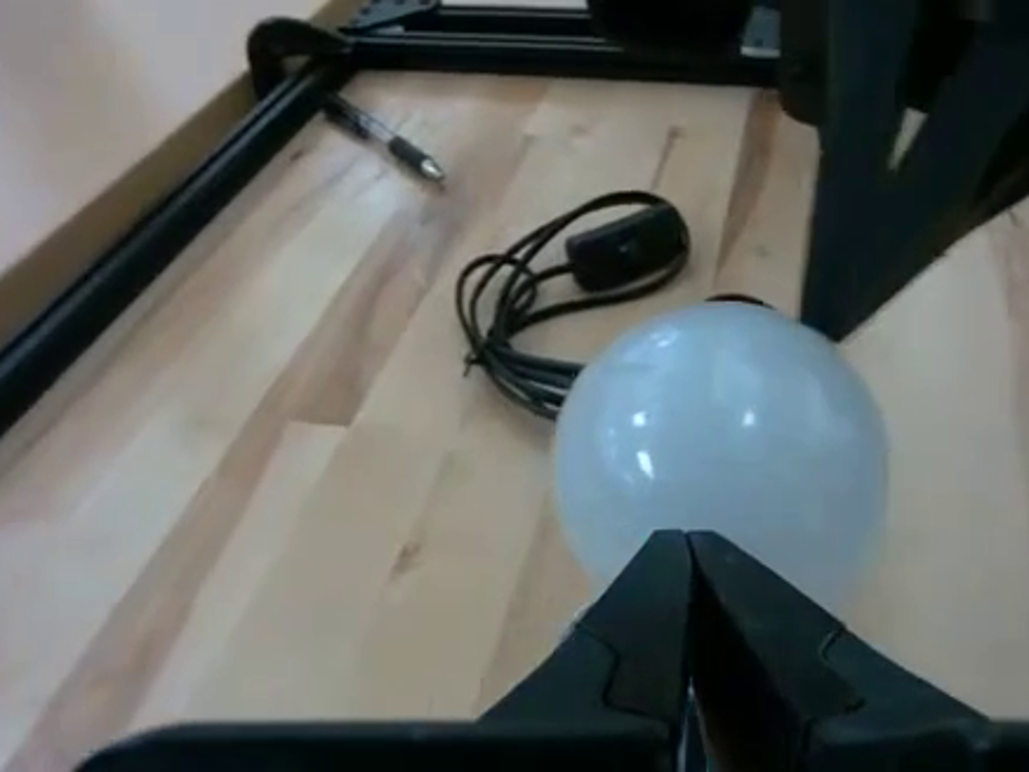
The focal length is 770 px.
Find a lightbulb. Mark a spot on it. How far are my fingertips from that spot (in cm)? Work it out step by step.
Where the fingertips would meet: at (689, 564), depth ≈ 11.0 cm
Lightbulb: at (719, 431), depth ≈ 11.6 cm
Ahead = object depth - fingertip depth = 11.6 - 11.0 = 0.6 cm
Right of the fingertips ≈ 0.5 cm
Down from the fingertips ≈ -1.9 cm
Total distance = √(ahead² + right² + down²) = √(0.6² + 0.5² + (-1.9)²) = 2.1 cm
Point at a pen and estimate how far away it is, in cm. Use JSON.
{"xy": [347, 116], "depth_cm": 49.6}
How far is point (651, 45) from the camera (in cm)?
19.6
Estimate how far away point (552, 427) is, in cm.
31.5
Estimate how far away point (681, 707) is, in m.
0.063
